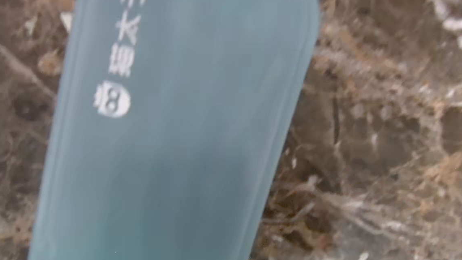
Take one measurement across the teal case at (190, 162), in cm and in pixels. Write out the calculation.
Physical span ≈ 8.6 cm
Edges: (51, 135), (272, 179)
Apparent span = sqrt((272 - 51)^2 + (179 - 135)^2) = 225 px
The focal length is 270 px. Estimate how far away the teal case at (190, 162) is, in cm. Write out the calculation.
Distance = focal length * physical span / apparent span = 270 * 8.6 / 225 = 10.3 cm
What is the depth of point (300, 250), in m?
0.11
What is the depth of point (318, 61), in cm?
10.2
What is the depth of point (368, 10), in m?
0.10
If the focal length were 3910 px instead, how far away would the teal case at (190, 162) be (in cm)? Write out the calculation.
Distance = focal length * physical span / apparent span = 3910 * 8.6 / 225 = 149.4 cm
